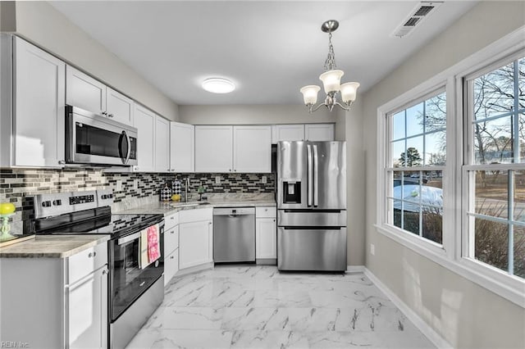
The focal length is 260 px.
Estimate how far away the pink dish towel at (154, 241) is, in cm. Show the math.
Endpoints: (153, 225), (154, 261)
Physical size: about 33.5 cm
Size in the image = sqrt((154 - 153)^2 + (261 - 225)^2) = 36 px
Depth = focal length * physical size / size in the image = 260 * 33.5 / 36 = 241.9 cm
